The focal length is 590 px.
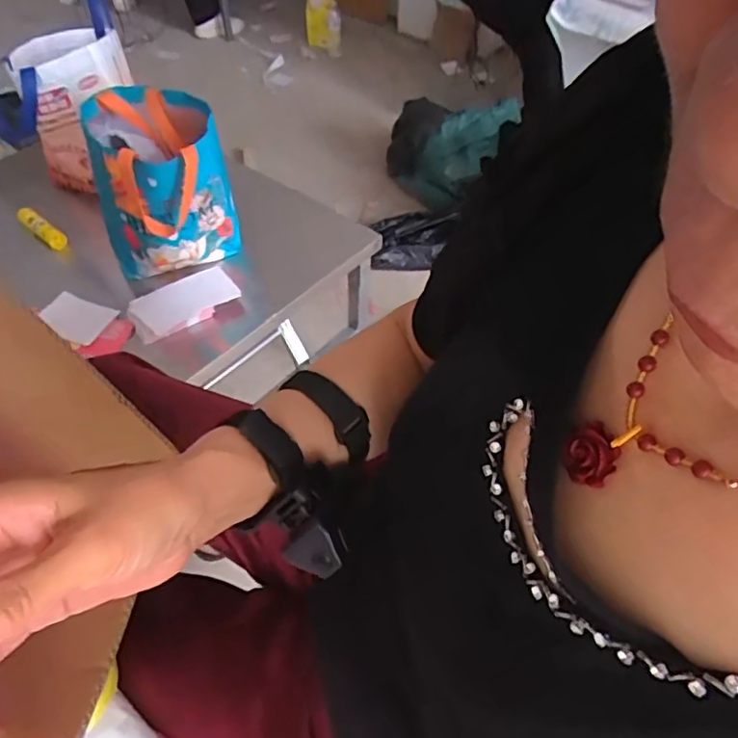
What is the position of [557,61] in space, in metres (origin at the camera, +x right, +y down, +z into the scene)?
(0.615, -1.005, 1.910)

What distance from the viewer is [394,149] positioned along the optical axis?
1988 millimetres

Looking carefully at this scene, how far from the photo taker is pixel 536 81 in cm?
196.9

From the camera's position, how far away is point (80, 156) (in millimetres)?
1132

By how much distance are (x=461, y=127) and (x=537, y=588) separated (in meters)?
1.856

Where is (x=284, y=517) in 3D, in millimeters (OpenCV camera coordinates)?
(-49, 86, 340)

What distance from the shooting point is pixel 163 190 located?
87.0 cm

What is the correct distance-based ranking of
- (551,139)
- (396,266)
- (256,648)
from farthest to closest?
(396,266)
(256,648)
(551,139)

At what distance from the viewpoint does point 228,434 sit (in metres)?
0.330

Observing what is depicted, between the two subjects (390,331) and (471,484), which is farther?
(390,331)

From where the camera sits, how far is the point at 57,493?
0.256 m

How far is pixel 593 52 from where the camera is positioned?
1809 millimetres

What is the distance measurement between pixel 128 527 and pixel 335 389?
6.80 inches

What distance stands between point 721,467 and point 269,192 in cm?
148.5

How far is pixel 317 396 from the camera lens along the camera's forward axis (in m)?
0.392

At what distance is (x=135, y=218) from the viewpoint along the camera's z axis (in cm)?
92.1

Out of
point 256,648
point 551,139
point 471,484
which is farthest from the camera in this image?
point 256,648

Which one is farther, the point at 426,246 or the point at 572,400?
the point at 426,246

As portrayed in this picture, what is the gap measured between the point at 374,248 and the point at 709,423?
0.968 meters

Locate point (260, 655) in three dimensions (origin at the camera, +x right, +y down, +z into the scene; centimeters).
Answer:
(-9.5, 25.2, 51.4)

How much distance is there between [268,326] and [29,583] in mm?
762

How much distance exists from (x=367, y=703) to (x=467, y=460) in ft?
0.730

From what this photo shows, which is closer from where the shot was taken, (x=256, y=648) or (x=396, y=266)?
(x=256, y=648)
